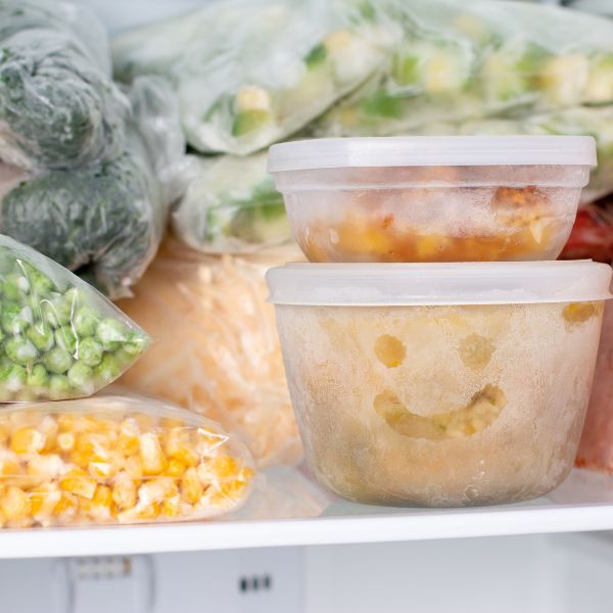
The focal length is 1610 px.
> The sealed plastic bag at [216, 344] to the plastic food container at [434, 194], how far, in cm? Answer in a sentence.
The distance is about 16.8 cm.
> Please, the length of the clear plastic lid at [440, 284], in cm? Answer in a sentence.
It's about 15.5 cm long.
